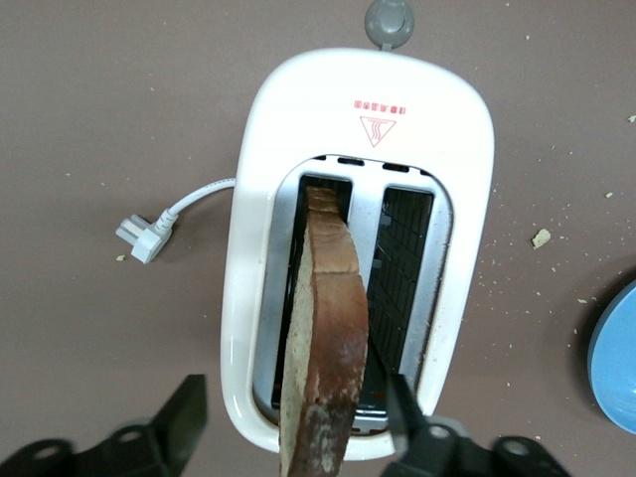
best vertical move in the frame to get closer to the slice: up
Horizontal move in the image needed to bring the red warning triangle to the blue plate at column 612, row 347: right.
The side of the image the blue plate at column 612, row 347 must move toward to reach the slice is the left.
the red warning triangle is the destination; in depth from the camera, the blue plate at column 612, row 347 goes closer
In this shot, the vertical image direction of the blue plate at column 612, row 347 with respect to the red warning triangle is down.
